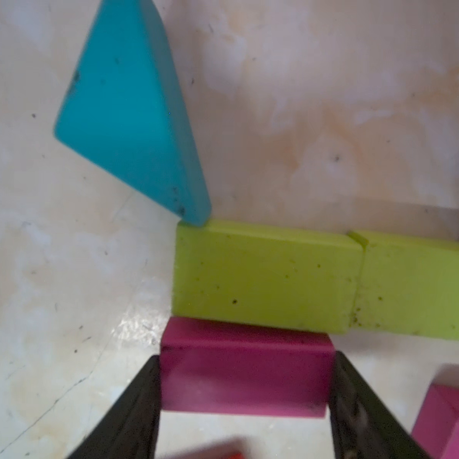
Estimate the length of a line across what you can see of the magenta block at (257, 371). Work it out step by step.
Real span: about 5.9 cm
Opposite edges: (160, 362), (331, 378)
Span in pixels = sqrt((331 - 160)^2 + (378 - 362)^2) = 172 px
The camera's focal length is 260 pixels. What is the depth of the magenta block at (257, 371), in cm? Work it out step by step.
Depth = focal length * real span / span in pixels = 260 * 5.9 / 172 = 8.9 cm
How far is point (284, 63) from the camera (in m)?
0.085
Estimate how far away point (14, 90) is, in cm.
8.7
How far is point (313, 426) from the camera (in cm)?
11.2
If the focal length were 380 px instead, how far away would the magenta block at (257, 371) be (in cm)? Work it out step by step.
Depth = focal length * real span / span in pixels = 380 * 5.9 / 172 = 13.0 cm
